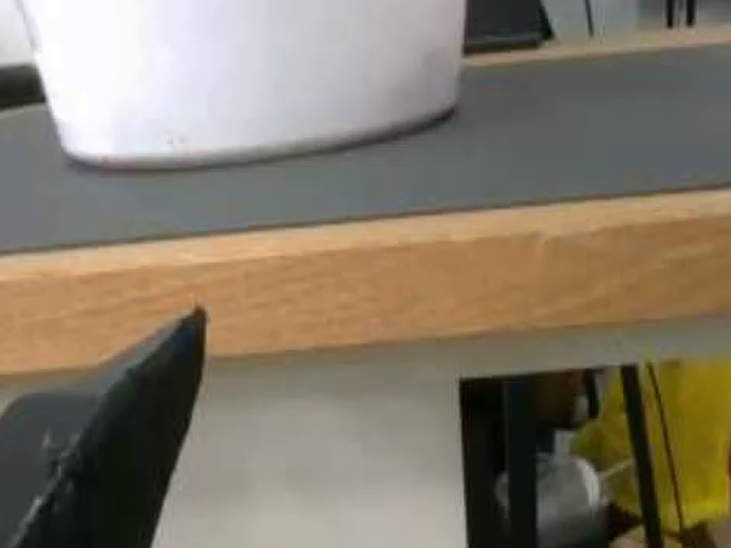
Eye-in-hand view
<question>Would you say the spot at 377,406 is behind the spot at 374,8, depth-wise, from the camera's view?</question>
<answer>yes</answer>
<question>What's the camera depth reading for the spot at 433,197, in inches? Round it. Leave out the unit.</question>
<answer>10</answer>
<question>Depth reading at the spot at 47,450, in inches? Round it. Leave out the unit.</question>
<answer>4</answer>
<question>Along the camera's optical axis, how much farther is the spot at 494,484 than the spot at 153,32, in inches? Round it. Leave out the unit.</question>
<answer>32</answer>
<question>Based on this photo, what's the distance between the spot at 494,484 and the spot at 47,450, in inches? Round it. Leave out the unit.</question>
<answer>42</answer>
